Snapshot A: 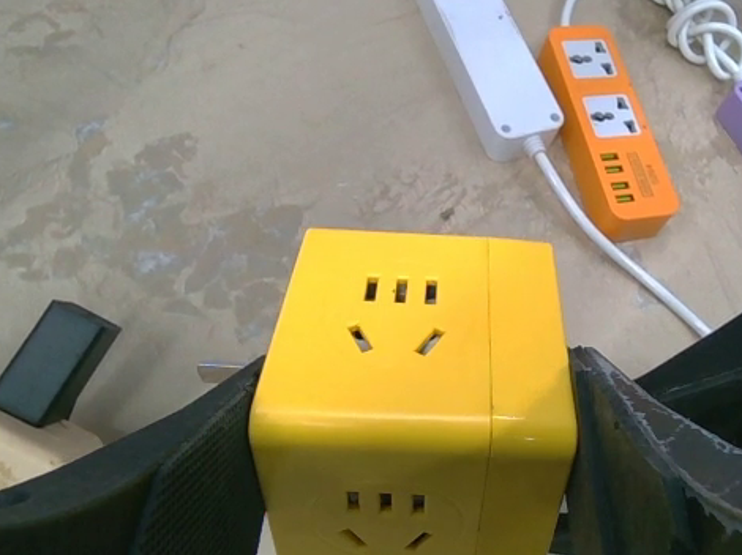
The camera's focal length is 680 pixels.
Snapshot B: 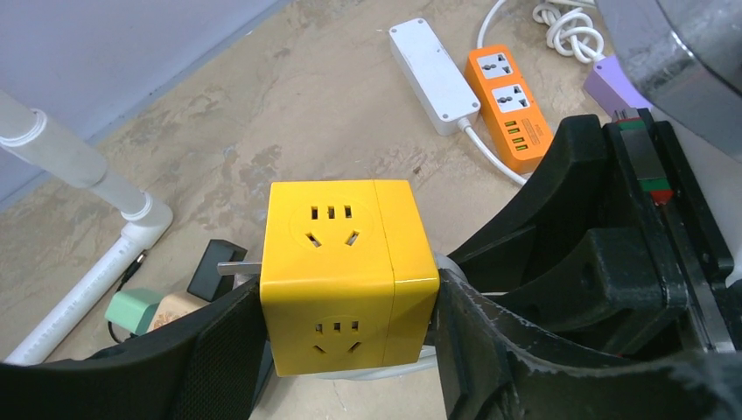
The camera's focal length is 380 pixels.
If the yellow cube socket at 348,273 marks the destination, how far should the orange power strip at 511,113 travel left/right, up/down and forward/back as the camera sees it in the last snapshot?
left: 15.5 centimetres, down: 12.8 centimetres, back: 28.4 centimetres
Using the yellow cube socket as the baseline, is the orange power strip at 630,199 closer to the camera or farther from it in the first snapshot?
farther
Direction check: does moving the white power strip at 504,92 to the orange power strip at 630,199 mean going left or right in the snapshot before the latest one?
right
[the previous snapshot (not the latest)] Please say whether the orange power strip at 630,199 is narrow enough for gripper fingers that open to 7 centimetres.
yep
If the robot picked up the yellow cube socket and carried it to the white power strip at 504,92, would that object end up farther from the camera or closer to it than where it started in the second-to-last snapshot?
farther
